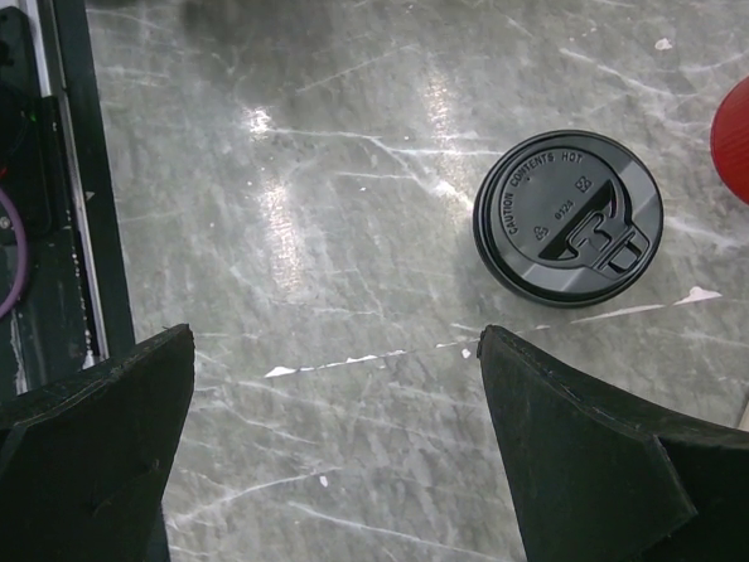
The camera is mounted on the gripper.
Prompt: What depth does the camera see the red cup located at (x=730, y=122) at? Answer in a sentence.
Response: Looking through the camera, the red cup located at (x=730, y=122) is about 31.9 cm away.

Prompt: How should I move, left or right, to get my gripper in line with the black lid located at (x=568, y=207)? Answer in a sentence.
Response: To bring the tool in line with the black lid located at (x=568, y=207), nudge it right.

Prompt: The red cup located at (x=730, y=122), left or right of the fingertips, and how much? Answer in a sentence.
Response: Laterally, the red cup located at (x=730, y=122) lies away from the gripper tips by 24.8 cm right.

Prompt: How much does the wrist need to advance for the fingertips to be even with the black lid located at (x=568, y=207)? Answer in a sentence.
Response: Depth-wise, along the approach, the black lid located at (x=568, y=207) lies in front of the fingers by 10.0 cm.

